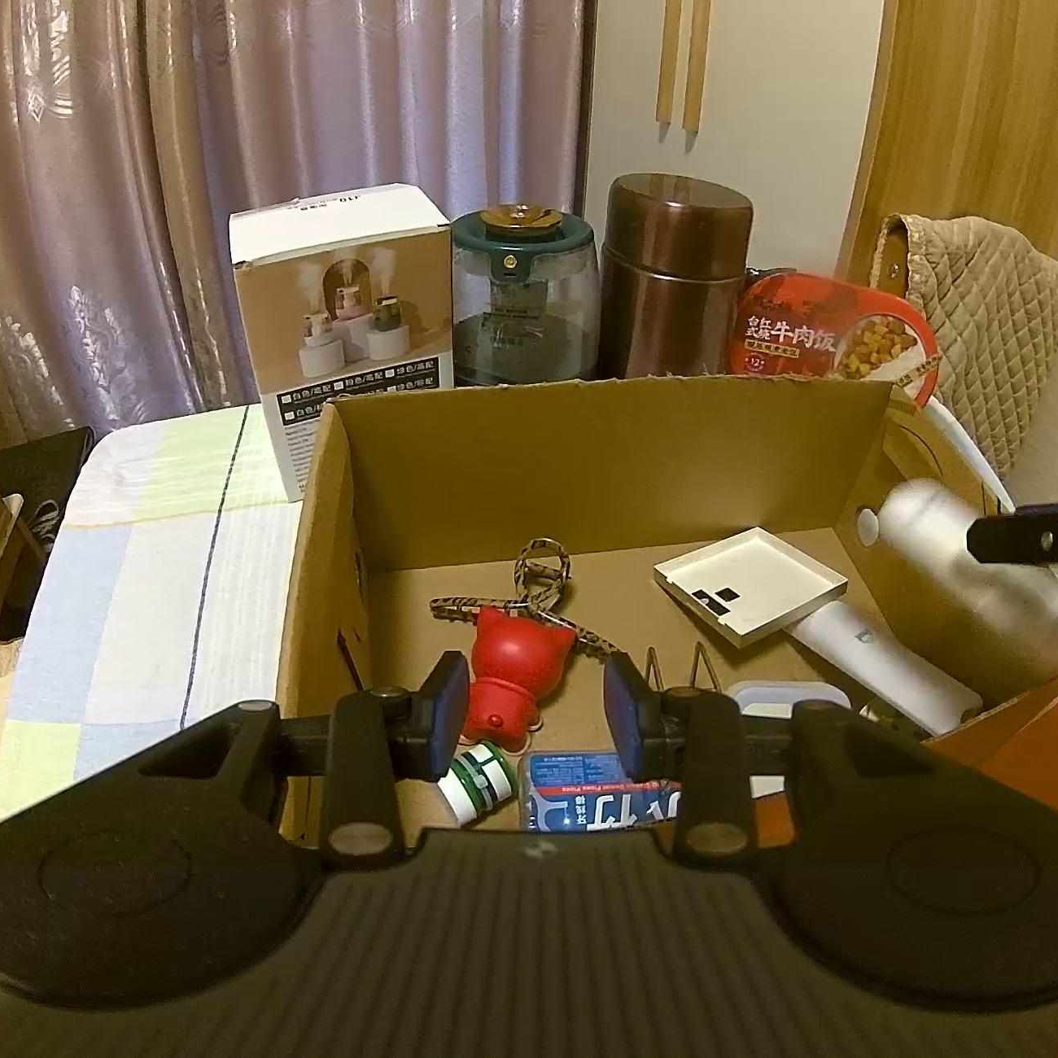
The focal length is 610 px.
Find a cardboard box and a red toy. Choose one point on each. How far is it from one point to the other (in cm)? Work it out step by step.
Cardboard box: at (317, 266), depth ≈ 30.8 cm
Red toy: at (521, 655), depth ≈ 28.8 cm
Offset in the image plane ≈ 23.9 cm
Depth offset = 30.8 − 28.8 = 2.0 cm
Total distance = √(offset in the image plane² + depth offset²) = √(23.9² + 2.0²) = 24.0 cm
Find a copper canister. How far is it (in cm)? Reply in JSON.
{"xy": [675, 233], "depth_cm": 38.1}
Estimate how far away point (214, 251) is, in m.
1.019
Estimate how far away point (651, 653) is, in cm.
33.3
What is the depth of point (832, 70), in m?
0.457
